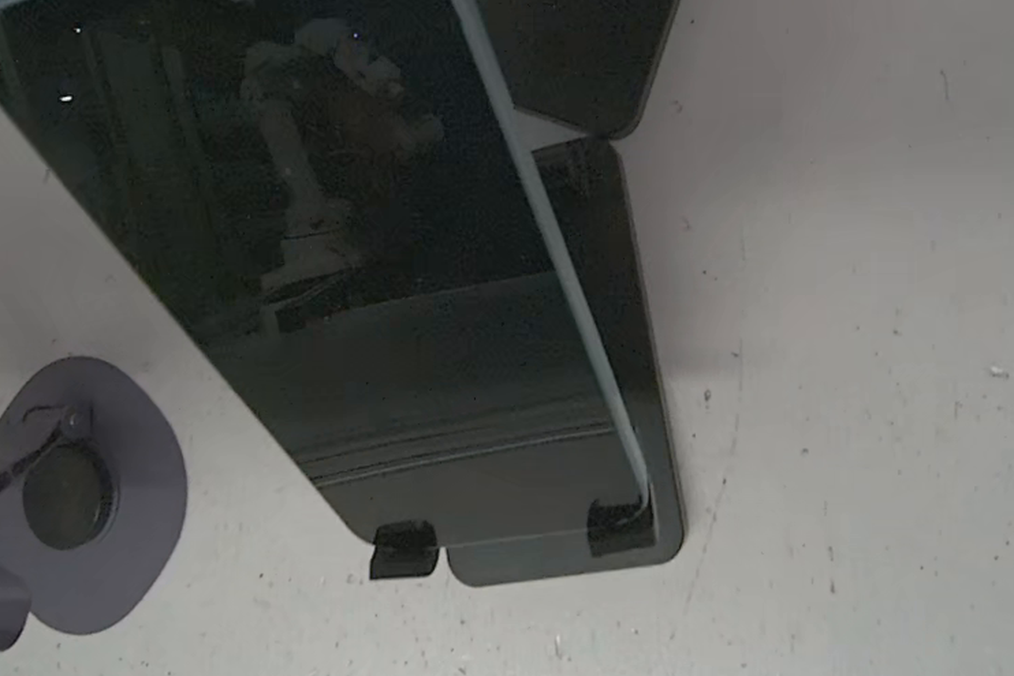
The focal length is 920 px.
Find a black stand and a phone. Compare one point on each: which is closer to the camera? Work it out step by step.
Black stand: at (576, 22), depth: about 27.3 cm
Phone: at (239, 68), depth: about 13.2 cm
Compare the depths: 13.2 < 27.3
Closer: phone
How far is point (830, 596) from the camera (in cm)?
24.3
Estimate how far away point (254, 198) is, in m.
0.147
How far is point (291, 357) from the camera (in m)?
0.173
